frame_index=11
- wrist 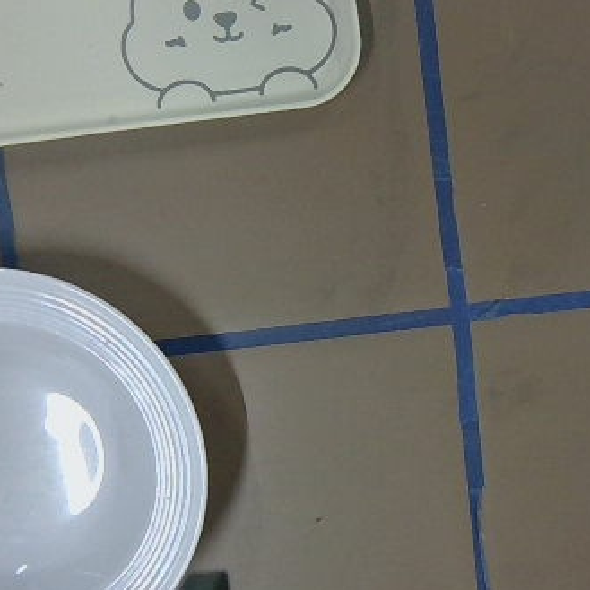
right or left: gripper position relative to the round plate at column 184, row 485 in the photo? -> right
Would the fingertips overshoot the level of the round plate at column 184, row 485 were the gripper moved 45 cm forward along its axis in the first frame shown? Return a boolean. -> true
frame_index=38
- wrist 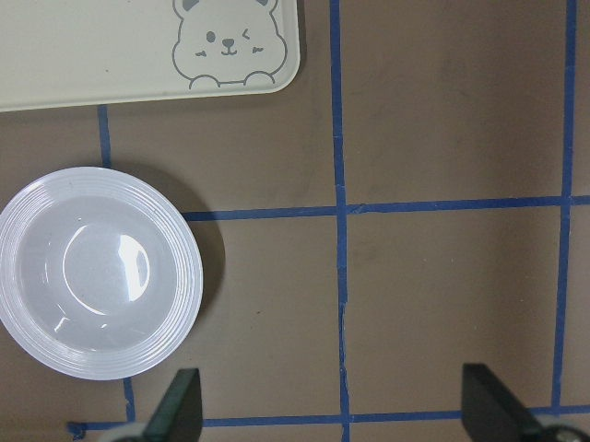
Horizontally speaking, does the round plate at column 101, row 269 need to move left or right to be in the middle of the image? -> right
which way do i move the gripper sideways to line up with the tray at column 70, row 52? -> left
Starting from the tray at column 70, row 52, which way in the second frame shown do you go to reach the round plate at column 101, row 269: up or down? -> down
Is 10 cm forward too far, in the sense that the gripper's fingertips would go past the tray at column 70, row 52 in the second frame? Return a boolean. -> false
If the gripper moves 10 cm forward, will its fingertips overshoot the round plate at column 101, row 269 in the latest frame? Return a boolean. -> false
